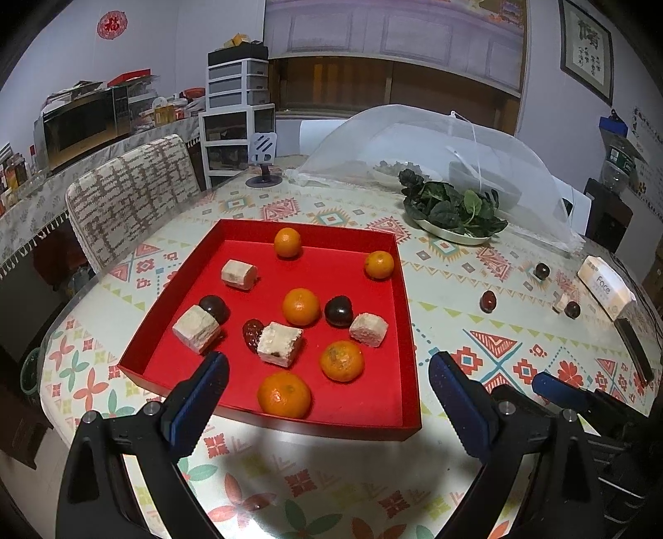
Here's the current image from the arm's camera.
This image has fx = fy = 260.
Behind point 249,380, at a greater camera distance, sits point 238,107, by thirty-seven inches.
Behind point 271,453, at a greater camera distance, sits point 122,344, by two inches.
Behind point 163,232, at a greater camera distance, sits point 350,98, by thirty-seven inches.
The distance from point 249,380 to point 419,434 is six inches.
The camera sees point 419,434 at a depth of six inches.
Measured in 3D, the distance from point 122,344 to point 350,98 is sixty-six inches.
The distance of point 271,453 from point 163,232 is about fifteen inches.
